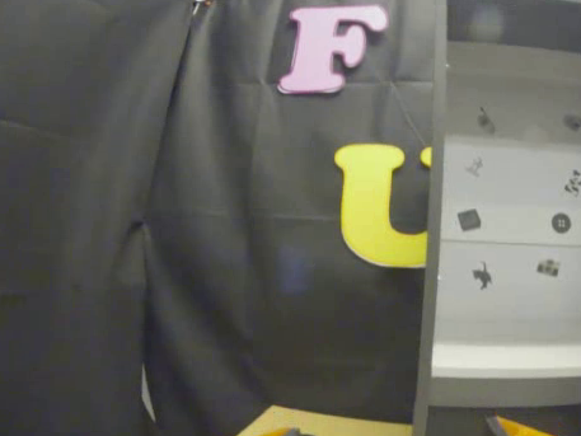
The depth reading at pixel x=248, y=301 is 0.980 metres.
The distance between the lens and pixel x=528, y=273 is 0.651 metres.
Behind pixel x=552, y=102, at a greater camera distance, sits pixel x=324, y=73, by 0.369 metres.
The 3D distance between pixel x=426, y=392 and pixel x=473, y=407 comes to 0.336 metres.
